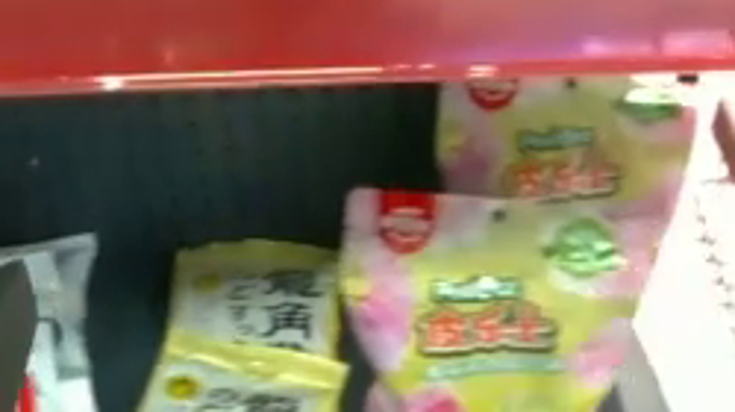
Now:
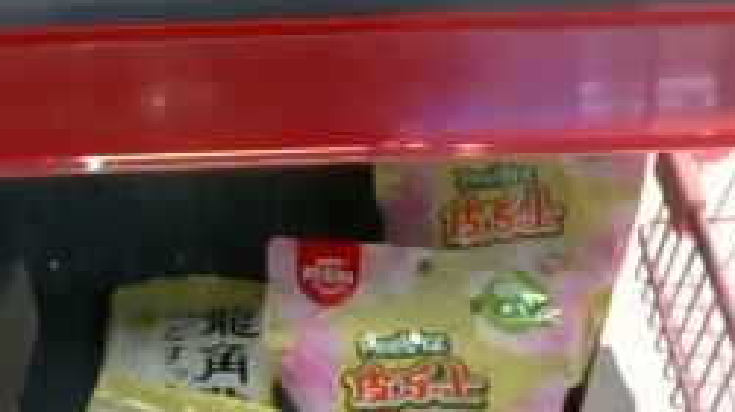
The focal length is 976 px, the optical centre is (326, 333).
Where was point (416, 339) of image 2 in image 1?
[488, 284]
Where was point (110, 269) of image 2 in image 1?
[174, 232]
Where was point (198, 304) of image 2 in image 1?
[258, 267]
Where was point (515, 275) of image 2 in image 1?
[585, 223]
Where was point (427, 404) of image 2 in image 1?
[496, 349]
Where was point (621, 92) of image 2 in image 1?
[730, 16]
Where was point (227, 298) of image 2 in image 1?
[286, 261]
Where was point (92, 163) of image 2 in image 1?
[251, 79]
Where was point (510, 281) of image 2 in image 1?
[580, 228]
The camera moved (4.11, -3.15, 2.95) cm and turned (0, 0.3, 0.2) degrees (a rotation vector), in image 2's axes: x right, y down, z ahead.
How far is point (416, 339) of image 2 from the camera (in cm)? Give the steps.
Match in image 1: (488, 284)
Lens distortion: small
Corrected for the turn = (488, 284) rotated by (0, -0.3, -0.2) degrees = (483, 283)
Shift in x = 483 - 416 = 67 px
Pixels from centre = 483 - 326 = 157 px
Depth = (focal length * move right - pixels from centre * move ahead) / shift = (976 * 4.11 - 157 * 2.95) / 67 = (4011.36 - 463.15) / 67 = 3548.21 / 67 = 53.0 cm
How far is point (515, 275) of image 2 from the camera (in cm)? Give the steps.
Match in image 1: (585, 223)
Lens distortion: small
Corrected for the turn = (585, 223) rotated by (0, -0.3, -0.2) degrees = (579, 222)
Shift in x = 579 - 515 = 64 px
Pixels from centre = 579 - 326 = 253 px
Depth = (focal length * move right - pixels from centre * move ahead) / shift = (976 * 4.11 - 253 * 2.95) / 64 = (4011.36 - 746.35) / 64 = 3265.01 / 64 = 51.0 cm
